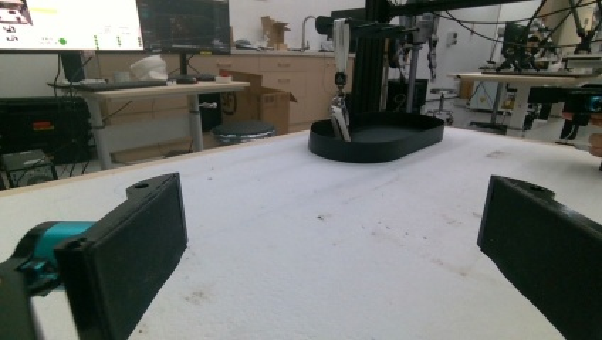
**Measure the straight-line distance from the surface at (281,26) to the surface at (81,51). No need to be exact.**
204 cm.

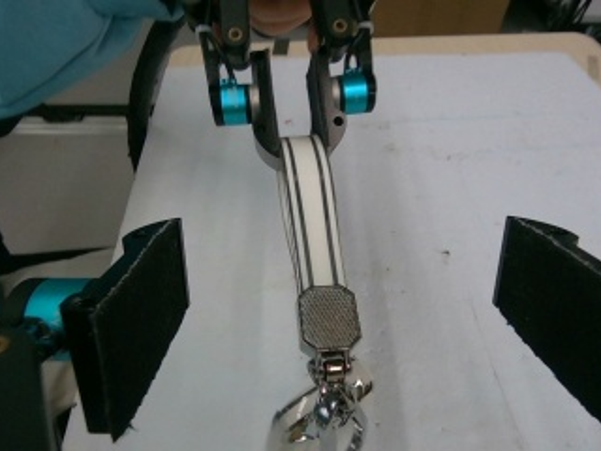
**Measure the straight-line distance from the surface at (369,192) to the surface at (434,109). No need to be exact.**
15 cm.

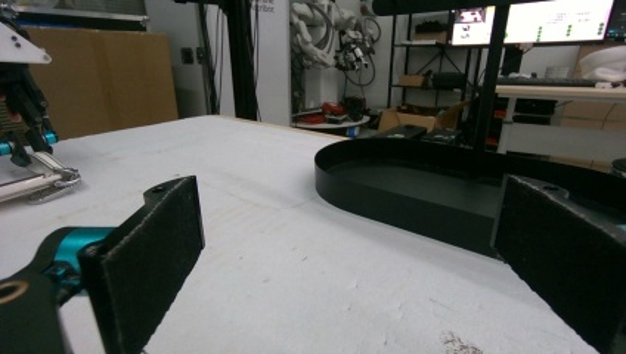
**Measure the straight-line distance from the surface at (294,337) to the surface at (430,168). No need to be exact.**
27 cm.

